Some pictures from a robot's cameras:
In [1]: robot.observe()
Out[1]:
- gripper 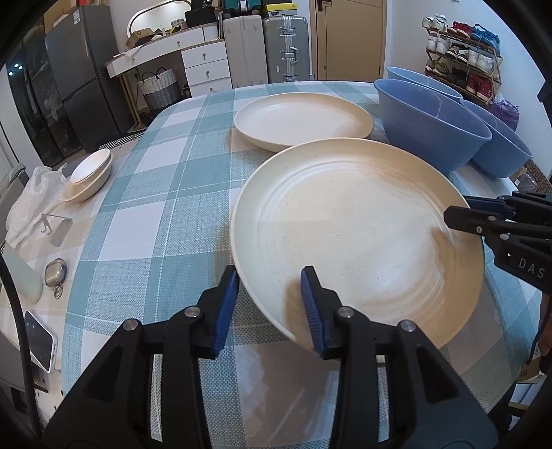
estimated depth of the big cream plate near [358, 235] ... 19 centimeters
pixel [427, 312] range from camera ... 12 centimeters
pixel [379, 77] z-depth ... 224 centimeters
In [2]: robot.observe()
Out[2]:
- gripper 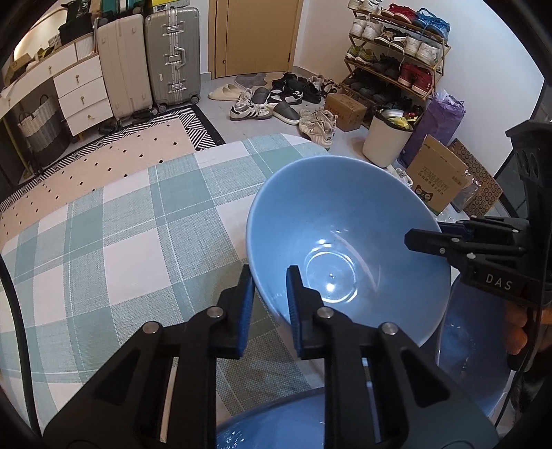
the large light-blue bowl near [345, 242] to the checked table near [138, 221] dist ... 28 centimeters
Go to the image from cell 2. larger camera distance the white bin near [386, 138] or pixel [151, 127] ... pixel [151, 127]
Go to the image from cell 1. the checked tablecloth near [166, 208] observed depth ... 25 centimeters
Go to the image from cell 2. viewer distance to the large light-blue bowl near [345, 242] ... 24 centimeters
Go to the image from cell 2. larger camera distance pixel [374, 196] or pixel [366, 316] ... pixel [374, 196]
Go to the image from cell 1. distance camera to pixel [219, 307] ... 8 centimeters
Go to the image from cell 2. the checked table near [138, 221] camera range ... 26 centimeters
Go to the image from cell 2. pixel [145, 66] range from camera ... 111 centimeters
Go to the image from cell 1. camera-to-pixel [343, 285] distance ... 16 centimeters
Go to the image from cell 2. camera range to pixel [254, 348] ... 20 centimeters
